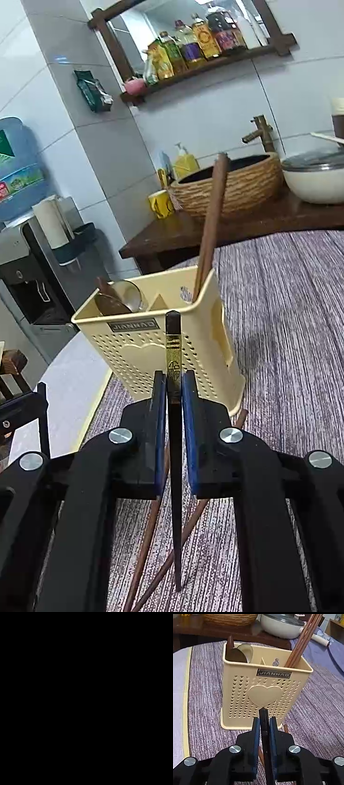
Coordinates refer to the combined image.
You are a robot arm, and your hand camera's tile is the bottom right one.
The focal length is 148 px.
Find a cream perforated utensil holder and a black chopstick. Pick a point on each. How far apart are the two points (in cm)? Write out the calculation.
Cream perforated utensil holder: at (263, 689), depth ~ 23.0 cm
Black chopstick: at (265, 716), depth ~ 12.1 cm
Offset in the image plane ~ 1.7 cm
Depth offset = 23.0 - 12.1 = 10.9 cm
Total distance = sqrt(offset in the image plane**2 + depth offset**2) = sqrt(1.7**2 + 10.9**2) = 11.0 cm
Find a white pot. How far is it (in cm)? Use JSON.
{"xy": [281, 622], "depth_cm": 77.3}
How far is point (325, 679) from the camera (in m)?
0.565
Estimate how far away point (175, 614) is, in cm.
80.4
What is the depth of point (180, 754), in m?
0.204
